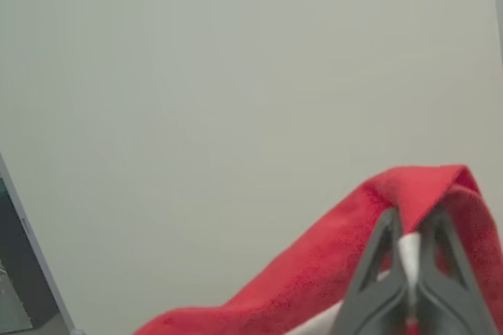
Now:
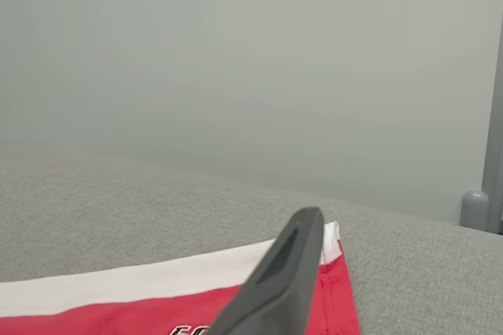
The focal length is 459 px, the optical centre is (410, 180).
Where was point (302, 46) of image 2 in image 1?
hidden
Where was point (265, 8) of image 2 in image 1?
[321, 209]
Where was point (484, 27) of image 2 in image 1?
[502, 197]
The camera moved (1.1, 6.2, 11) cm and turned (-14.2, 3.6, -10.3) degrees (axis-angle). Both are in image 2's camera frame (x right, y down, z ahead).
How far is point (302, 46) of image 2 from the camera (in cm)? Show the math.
Same point in image 1: hidden, so can't triangulate
Depth by eye: about 60.9 cm
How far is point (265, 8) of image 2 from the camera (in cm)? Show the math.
Same point in image 1: (321, 209)
Lens distortion: small
Corrected for the turn = (321, 209) rotated by (14.2, -3.6, 10.3) degrees = (295, 75)
Disparity in y = 75 - 8 = 67 px
Pixels from centre = 75 - 180 = -105 px
Depth = (focal length * move down - pixels from centre * move ahead) / disparity = (459 * 6.2 - (-105) * 11) / 67 = (2845.8 - (-1155)) / 67 = 4000.8 / 67 = 59.7 cm
